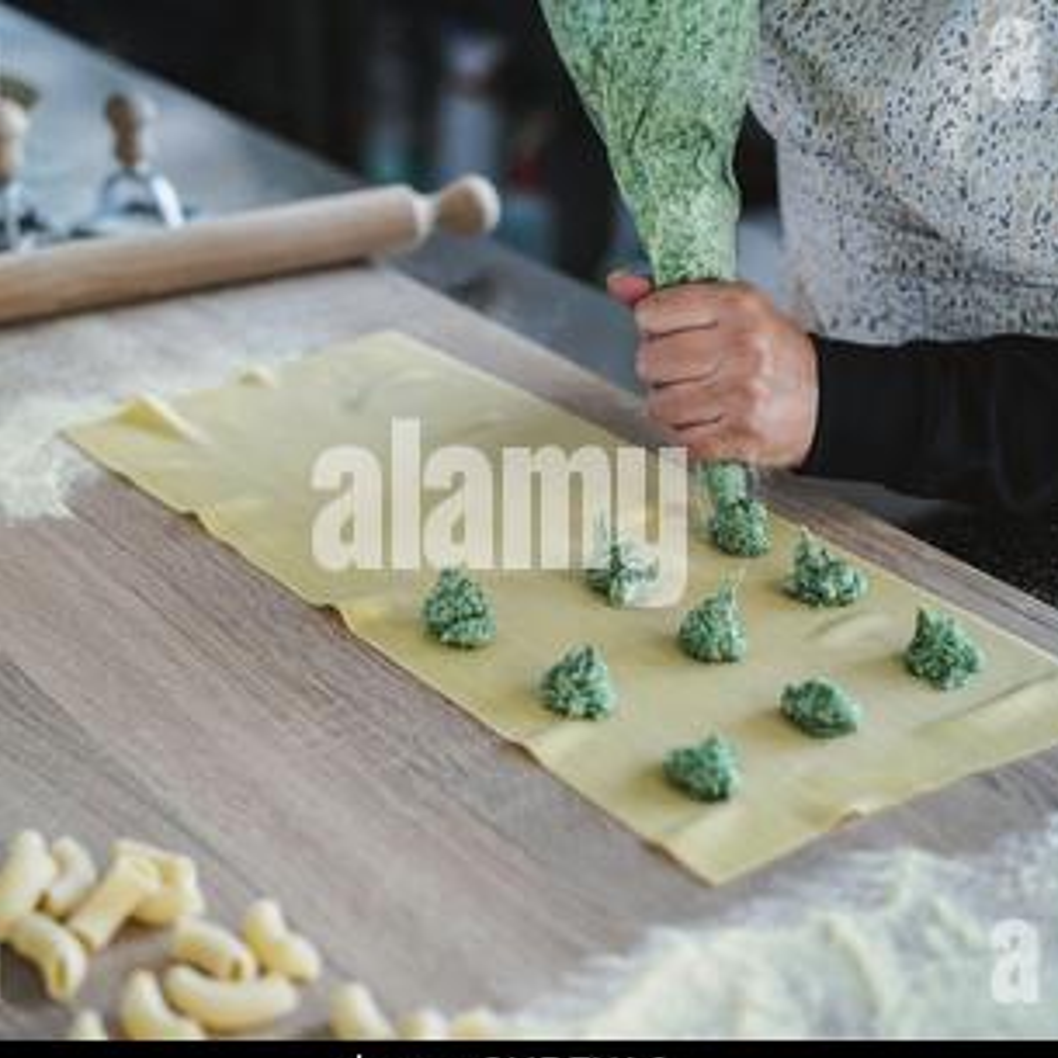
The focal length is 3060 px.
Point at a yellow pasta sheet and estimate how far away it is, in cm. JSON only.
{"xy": [560, 615], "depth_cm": 141.0}
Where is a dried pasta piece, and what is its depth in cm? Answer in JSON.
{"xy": [230, 1000], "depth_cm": 116.6}
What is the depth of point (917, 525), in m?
1.515
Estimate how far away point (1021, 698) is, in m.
1.337
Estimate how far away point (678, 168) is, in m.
1.361
